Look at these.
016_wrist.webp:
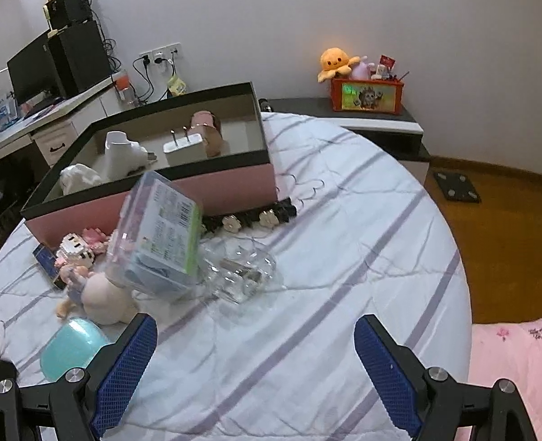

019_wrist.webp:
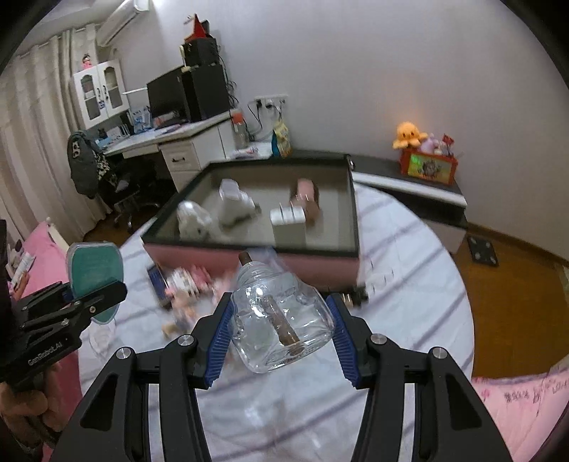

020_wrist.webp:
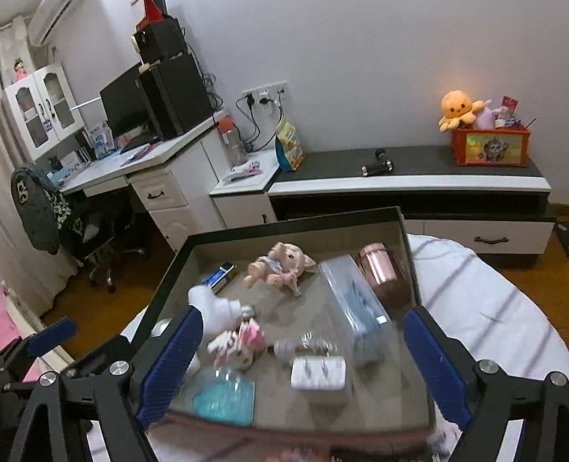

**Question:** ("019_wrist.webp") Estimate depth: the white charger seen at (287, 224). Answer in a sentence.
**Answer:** The distance from the camera to the white charger seen at (287, 224) is 24.8 centimetres.

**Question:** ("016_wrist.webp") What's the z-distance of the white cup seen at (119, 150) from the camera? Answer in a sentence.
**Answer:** The camera sees the white cup seen at (119, 150) at a depth of 28.8 centimetres.

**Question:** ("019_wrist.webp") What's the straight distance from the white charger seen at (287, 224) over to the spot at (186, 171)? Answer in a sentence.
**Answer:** The 3D distance between the white charger seen at (287, 224) and the spot at (186, 171) comes to 120.6 centimetres.

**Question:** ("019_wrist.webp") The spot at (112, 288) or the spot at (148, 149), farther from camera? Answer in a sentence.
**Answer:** Of the spot at (112, 288) and the spot at (148, 149), the more remote from the camera is the spot at (148, 149).

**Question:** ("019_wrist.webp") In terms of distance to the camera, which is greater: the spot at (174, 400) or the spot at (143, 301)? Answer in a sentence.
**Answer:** Of the spot at (174, 400) and the spot at (143, 301), the one with the larger depth is the spot at (143, 301).

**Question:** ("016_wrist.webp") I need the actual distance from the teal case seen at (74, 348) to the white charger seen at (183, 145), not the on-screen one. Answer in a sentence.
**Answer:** From the teal case seen at (74, 348) to the white charger seen at (183, 145) it is 20.1 centimetres.

